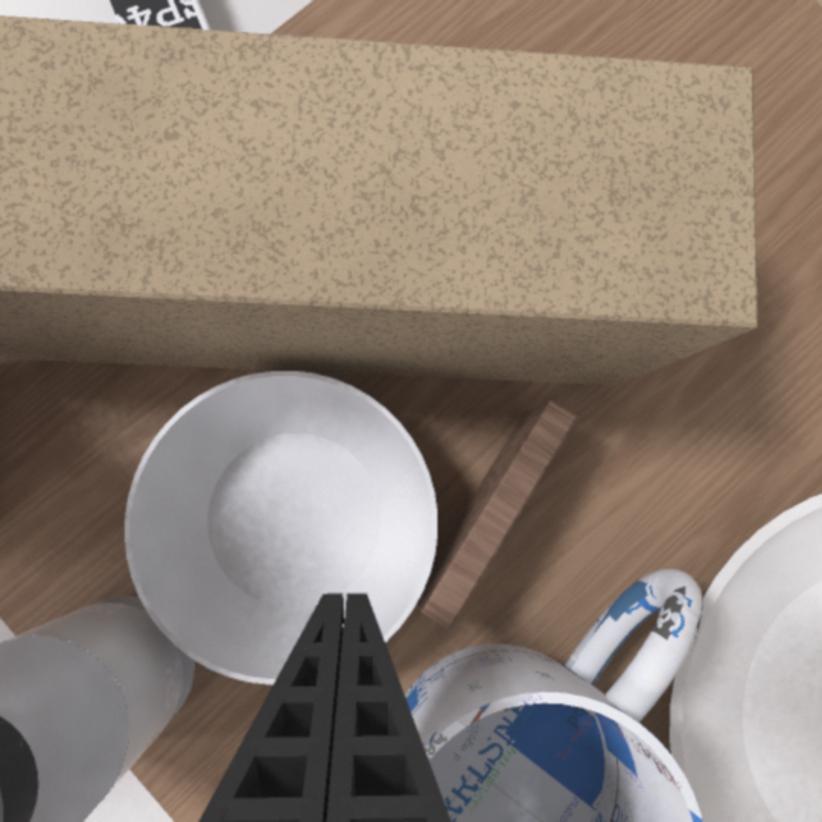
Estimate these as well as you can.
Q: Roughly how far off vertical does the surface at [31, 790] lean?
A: 3 deg
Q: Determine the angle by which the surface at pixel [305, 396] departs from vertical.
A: 25 deg
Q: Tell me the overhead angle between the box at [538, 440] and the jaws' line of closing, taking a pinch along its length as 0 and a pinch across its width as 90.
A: 57 deg
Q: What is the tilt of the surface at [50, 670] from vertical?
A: 23 deg
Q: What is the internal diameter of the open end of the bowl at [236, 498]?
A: 0.082 m
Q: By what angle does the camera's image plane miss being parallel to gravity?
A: 83 deg
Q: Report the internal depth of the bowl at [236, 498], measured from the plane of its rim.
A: 0.031 m
